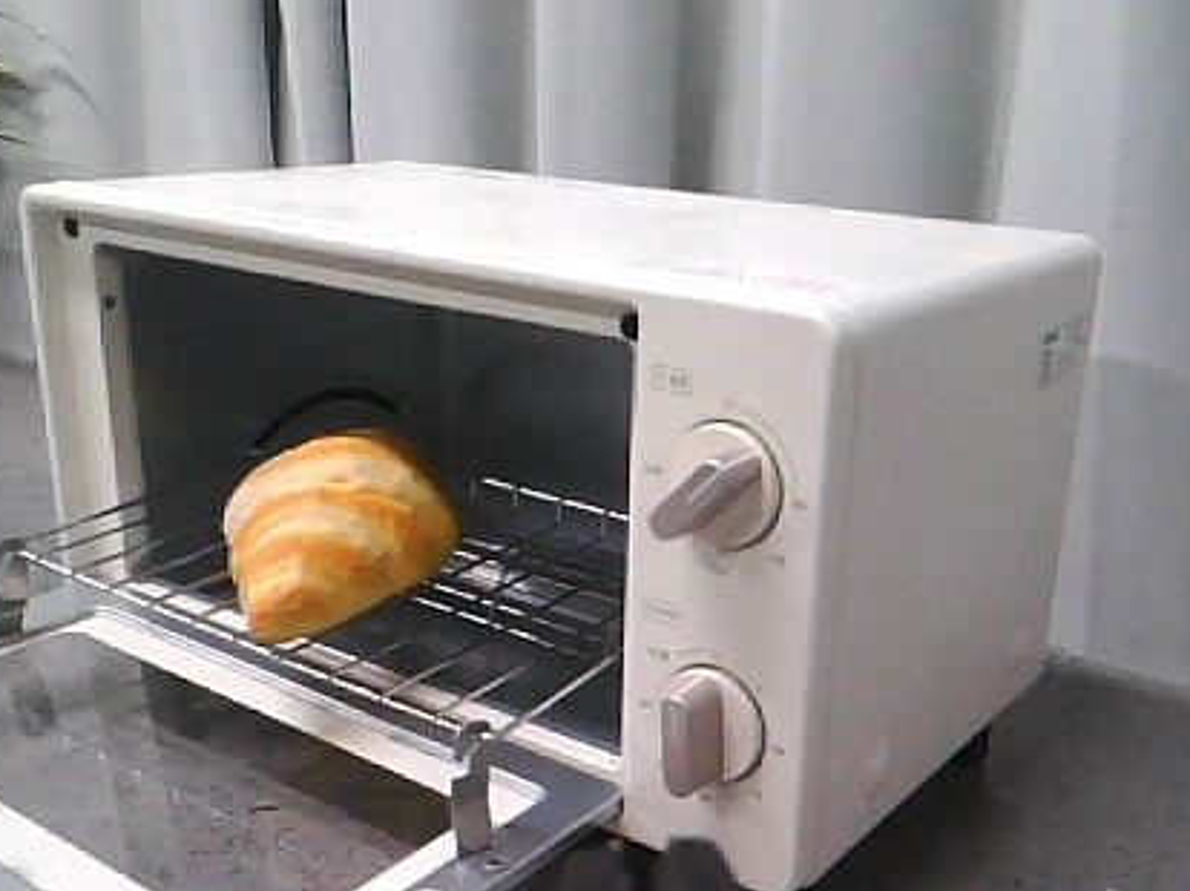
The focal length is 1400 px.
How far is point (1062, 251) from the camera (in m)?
0.48
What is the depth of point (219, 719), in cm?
57.8
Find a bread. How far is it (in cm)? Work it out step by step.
Pixel: (337, 524)
Edge pixels: (231, 573), (435, 482)
Span in the image = √((435 - 231)² + (573 - 482)²) = 223 px
Physical span ≈ 7.9 cm
Depth = focal length × physical span / span in the image = 1400 × 7.9 / 223 = 49.6 cm
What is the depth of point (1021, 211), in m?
0.63
